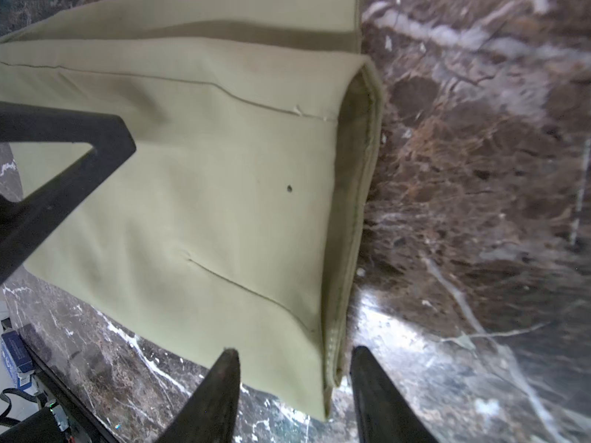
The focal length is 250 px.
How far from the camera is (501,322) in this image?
9.2 centimetres

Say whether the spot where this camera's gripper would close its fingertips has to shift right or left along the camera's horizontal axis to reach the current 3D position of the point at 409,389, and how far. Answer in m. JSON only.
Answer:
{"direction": "right", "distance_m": 0.053}

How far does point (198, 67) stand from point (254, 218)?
6.5 centimetres

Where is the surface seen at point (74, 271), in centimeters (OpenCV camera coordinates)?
(-20.3, 4.3, 22.8)

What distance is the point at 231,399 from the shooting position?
0.273 feet

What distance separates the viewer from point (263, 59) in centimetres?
9.6

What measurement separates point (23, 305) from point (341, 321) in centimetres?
58.0

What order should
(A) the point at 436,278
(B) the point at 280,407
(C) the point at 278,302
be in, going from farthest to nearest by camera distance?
1. (B) the point at 280,407
2. (C) the point at 278,302
3. (A) the point at 436,278

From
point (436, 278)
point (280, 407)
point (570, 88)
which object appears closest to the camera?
point (570, 88)

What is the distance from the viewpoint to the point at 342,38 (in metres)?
0.099

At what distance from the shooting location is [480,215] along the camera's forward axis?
0.294 feet

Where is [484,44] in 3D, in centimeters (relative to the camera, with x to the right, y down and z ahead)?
(6.2, -5.5, 8.1)

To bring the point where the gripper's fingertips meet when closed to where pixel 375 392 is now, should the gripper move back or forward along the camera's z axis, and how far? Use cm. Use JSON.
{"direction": "back", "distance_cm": 2.5}

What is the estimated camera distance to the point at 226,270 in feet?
0.431

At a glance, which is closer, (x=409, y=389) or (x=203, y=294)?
(x=409, y=389)

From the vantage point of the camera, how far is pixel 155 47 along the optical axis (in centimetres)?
11.4

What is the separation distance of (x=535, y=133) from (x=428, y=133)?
0.031m

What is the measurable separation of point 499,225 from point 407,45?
2.74 inches

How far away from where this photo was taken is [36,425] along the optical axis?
35.6 cm

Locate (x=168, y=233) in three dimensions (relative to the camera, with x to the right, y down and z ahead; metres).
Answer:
(-0.074, 0.006, 0.145)

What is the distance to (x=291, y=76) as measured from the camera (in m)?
0.093

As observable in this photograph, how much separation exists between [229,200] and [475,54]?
0.355 ft

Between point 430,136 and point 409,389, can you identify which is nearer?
point 430,136

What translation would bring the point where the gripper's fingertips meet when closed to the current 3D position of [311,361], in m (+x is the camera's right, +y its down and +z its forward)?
(0.009, 0.013, 0.025)

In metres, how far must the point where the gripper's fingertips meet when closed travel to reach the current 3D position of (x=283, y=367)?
0.042

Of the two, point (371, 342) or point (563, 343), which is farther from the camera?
point (371, 342)
